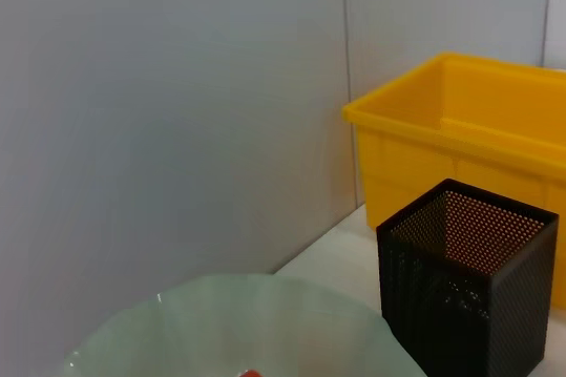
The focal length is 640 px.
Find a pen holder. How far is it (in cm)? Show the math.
Location: (466, 296)
Endpoints: (381, 287), (549, 304)
Apparent span = √((549 − 381)² + (304 − 287)²) = 169 px
Physical span ≈ 9.7 cm
Distance = focal length × physical span / apparent span = 640 × 9.7 / 169 = 36.7 cm
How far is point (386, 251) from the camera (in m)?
0.371
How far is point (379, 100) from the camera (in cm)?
51.9
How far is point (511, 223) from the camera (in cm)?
38.0
